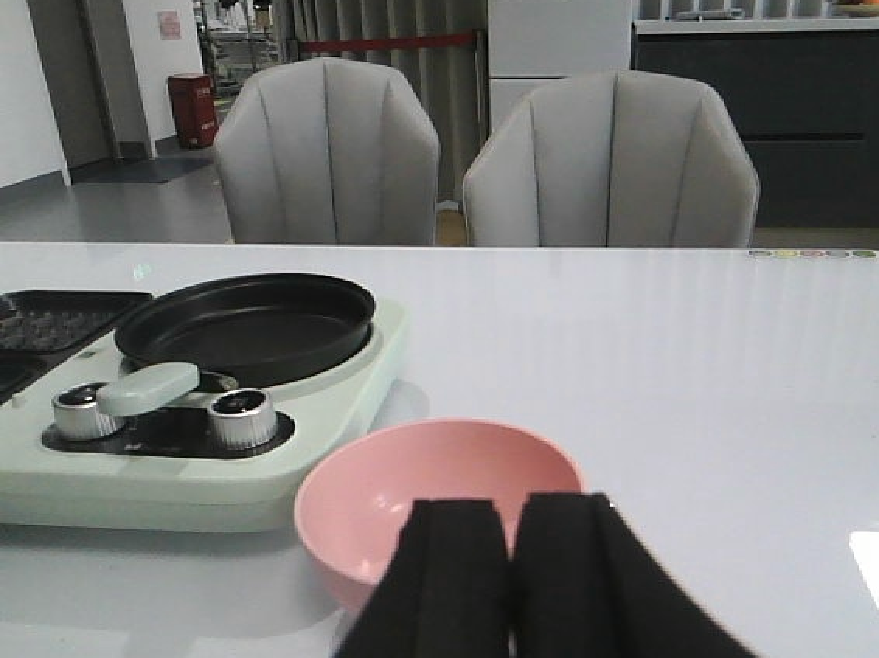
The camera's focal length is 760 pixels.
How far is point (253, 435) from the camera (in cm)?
38.9
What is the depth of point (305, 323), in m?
0.557
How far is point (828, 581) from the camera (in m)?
0.377
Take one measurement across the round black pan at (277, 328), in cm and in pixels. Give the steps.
Physical size ≈ 16.3 cm
Edges: (118, 329), (370, 329)
Apparent size = 370 − 118 = 252 px
